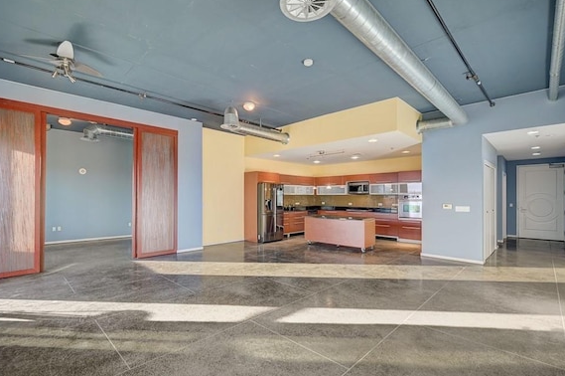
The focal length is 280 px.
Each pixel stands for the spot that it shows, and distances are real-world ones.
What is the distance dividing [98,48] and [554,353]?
5.94 meters

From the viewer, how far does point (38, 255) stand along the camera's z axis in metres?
4.76

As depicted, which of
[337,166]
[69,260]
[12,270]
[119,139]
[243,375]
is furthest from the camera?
[337,166]

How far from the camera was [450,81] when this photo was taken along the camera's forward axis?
15.7 feet

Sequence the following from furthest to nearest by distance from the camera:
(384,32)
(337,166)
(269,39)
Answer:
1. (337,166)
2. (269,39)
3. (384,32)

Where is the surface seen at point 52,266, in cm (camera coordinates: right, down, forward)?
(-451, 153, 521)

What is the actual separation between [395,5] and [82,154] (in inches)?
357

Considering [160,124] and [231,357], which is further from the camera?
[160,124]

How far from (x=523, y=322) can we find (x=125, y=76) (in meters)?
6.27

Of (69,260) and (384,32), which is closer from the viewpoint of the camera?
(384,32)

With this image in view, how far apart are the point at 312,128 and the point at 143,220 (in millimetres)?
4460

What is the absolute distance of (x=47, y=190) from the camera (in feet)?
24.9

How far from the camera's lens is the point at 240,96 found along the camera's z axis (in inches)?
213

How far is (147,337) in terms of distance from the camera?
258 centimetres

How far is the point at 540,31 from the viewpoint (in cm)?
341

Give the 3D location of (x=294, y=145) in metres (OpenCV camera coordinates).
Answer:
(0.30, -1.09, 7.28)

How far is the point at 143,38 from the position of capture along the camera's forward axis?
11.3 ft

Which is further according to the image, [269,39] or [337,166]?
[337,166]

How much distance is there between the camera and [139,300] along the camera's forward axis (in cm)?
352

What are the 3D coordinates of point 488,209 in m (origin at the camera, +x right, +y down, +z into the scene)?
(4.54, 0.48, 6.27)

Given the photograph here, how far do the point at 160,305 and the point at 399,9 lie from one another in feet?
14.2

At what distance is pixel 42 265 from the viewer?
4831 millimetres

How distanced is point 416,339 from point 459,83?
4285mm
